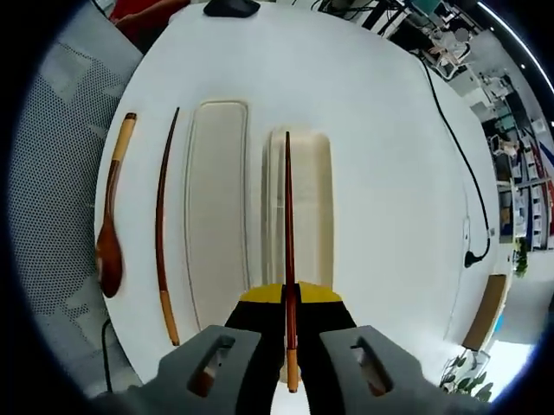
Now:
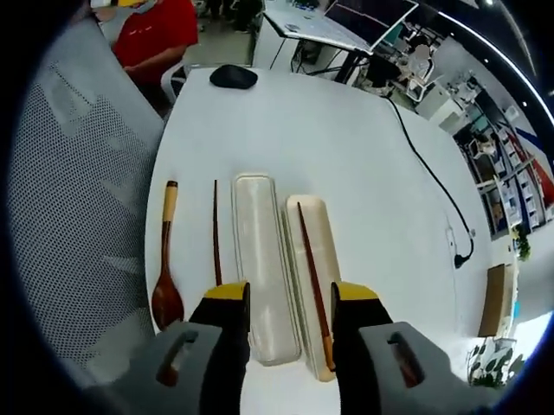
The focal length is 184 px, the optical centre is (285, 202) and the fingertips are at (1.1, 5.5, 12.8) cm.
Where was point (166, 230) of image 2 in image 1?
[114, 170]
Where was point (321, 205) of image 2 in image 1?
[324, 145]
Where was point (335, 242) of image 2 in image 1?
[333, 201]
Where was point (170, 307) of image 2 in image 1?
[110, 261]
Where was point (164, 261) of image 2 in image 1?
[107, 207]
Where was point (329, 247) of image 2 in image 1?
[325, 207]
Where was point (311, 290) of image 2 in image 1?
[283, 266]
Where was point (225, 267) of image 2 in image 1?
[170, 214]
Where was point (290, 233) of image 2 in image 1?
[269, 178]
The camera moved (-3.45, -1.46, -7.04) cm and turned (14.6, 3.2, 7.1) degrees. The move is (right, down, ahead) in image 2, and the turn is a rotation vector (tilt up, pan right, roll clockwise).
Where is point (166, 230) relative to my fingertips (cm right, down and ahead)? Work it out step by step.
Match in image 1: (114, 170)
Lens distortion: too large to triangulate
Estimated depth ≈ 18.0 cm
Right of the camera ≈ -13.9 cm
Down from the camera ≈ 3.2 cm
From the fingertips = (right, down, depth) - fingertips = (-13.9, 3.2, 18.0) - (1.1, 5.5, 12.8) = (-15.0, -2.3, 5.2) cm
Would the fingertips close on that exact spot? no
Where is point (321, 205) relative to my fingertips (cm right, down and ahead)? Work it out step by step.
Match in image 1: (324, 145)
Lens distortion: small
With the camera's turn undone = (324, 145) rotated by (-14.6, -3.2, -7.1) degrees = (308, 190)
Disparity in y = 190 - 205 = -15 px
Pixels from centre = 190 - 202 = -12 px
Depth = (focal length · move down - pixels from centre · move ahead) / disparity = (184 · (-1.46) - (-12) · (-7.04)) / (-15) = (-268.64 - 84.48) / (-15) = -353.12 / (-15) = 23.5 cm
Right of the camera = (x - centre x) · depth / focal length = (321 - 285) · 23.5 / 184 = 4.6 cm
Down from the camera = (y - centre y) · depth / focal length = (205 - 202) · 23.5 / 184 = 0.4 cm
From the fingertips = (right, down, depth) - fingertips = (4.6, 0.4, 23.5) - (1.1, 5.5, 12.8) = (3.5, -5.1, 10.7) cm
Would the fingertips close on that exact spot? no
